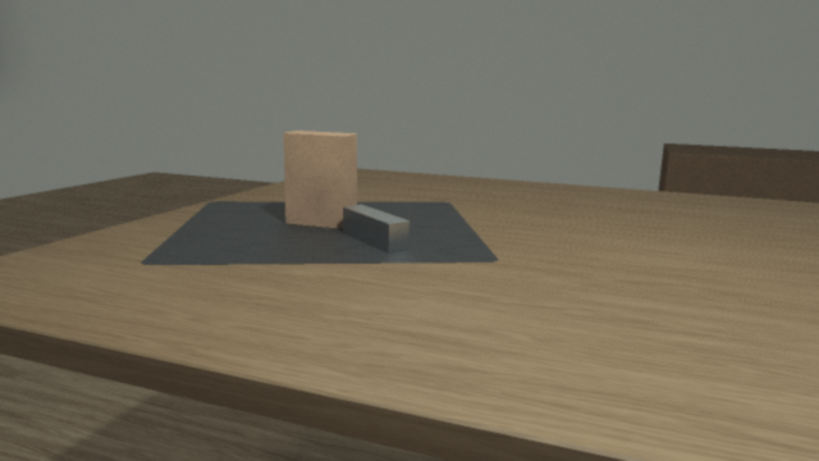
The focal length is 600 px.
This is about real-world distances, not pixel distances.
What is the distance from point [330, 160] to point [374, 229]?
~13.4 centimeters
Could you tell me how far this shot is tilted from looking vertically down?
~76°
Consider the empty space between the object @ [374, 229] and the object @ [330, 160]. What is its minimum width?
~1.4 centimeters
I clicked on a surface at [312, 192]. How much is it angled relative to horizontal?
~90°
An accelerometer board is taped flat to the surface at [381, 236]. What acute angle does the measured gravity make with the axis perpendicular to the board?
~90°
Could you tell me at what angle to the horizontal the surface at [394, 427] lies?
~90°
